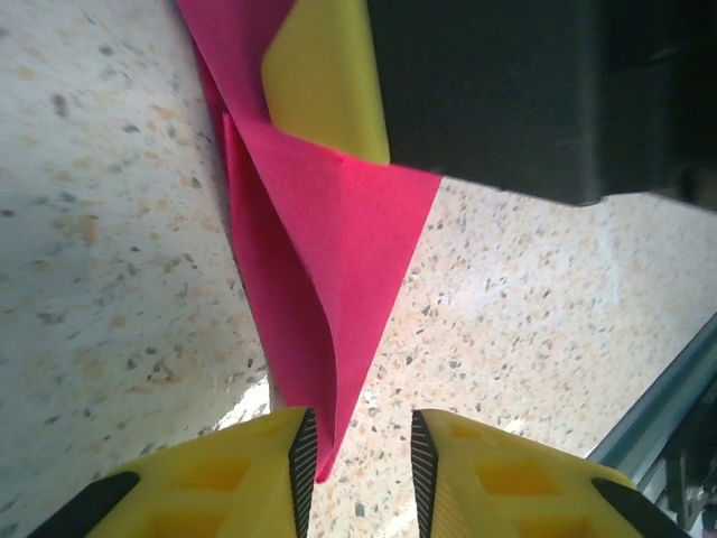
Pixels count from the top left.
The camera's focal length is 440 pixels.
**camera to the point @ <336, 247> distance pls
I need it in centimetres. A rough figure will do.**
Depth: 13 centimetres.

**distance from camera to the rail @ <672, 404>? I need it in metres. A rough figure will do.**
0.32 metres.

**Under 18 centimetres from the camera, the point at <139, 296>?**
Yes.

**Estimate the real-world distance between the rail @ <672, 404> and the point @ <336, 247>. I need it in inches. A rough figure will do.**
Close to 13 inches.

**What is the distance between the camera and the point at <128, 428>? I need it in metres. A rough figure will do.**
Somewhere near 0.09 metres.

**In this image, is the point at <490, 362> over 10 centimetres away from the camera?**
Yes.

